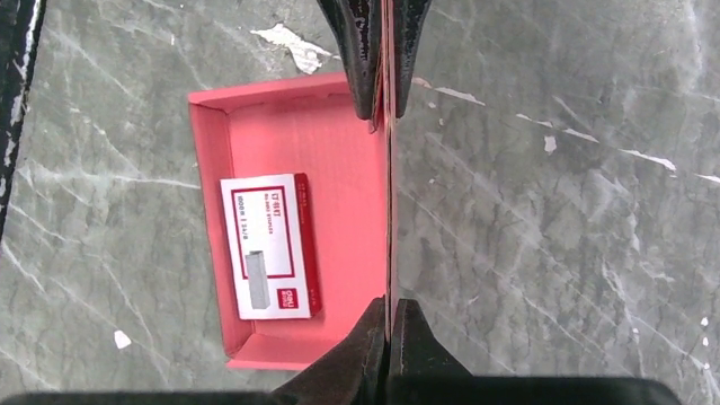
Test: the box at (268,229) width greater than 6 centimetres? (Y/N) N.
I'm curious how long the box at (268,229) is. No need to be exact. ~7 centimetres.
Give the depth of the box at (268,229) relative to the camera. No need to be exact. ~23 centimetres.
